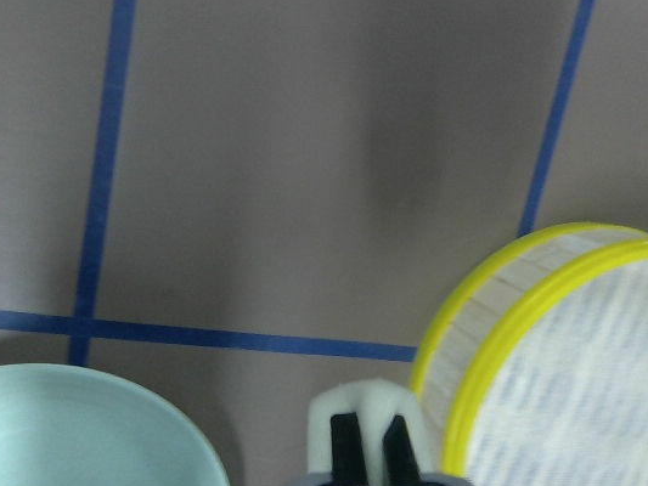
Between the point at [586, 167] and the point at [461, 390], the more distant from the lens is the point at [586, 167].
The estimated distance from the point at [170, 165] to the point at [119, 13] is 74mm.
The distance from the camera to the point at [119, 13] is 263mm.
